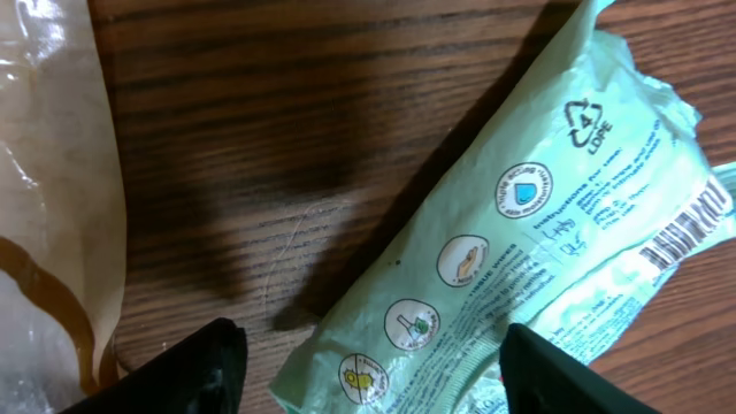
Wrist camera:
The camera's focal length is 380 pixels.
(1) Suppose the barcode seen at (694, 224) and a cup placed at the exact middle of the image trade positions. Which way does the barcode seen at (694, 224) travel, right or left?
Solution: left
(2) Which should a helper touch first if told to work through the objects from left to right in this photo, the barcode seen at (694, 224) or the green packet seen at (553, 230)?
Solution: the green packet
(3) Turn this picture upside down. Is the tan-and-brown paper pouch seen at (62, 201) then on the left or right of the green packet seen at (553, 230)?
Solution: right
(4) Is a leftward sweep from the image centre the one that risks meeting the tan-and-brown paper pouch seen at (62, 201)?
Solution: yes
